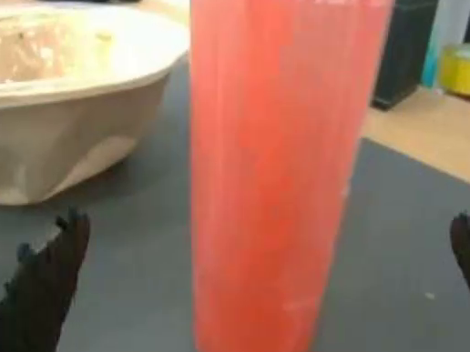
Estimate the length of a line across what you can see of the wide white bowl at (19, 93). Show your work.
Physical span ≈ 12.7 cm
Opposite edges: (12, 6), (28, 203)
Apparent span = √((28 − 12)² + (203 − 6)²) = 198 px
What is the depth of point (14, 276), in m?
0.092
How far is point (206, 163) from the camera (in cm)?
15.4
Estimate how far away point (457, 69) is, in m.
0.820
